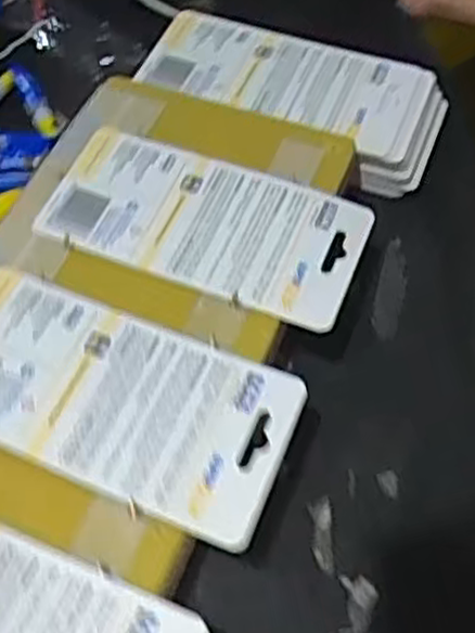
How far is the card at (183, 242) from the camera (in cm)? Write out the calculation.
Endpoints: (62, 178), (353, 277)
True size ~ 16.8 cm
Apparent size = sqrt((353 - 62)**2 + (277 - 178)**2) = 307 px
Focal length ~ 800 px
Distance from the camera = focal length * true size / apparent size = 800 * 16.8 / 307 = 43.8 cm
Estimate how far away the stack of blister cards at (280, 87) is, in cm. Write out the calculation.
Endpoints: (171, 20), (433, 148)
True size ~ 19.3 cm
Apparent size = sqrt((433 - 171)**2 + (148 - 20)**2) = 292 px
Distance from the camera = focal length * true size / apparent size = 800 * 19.3 / 292 = 52.9 cm
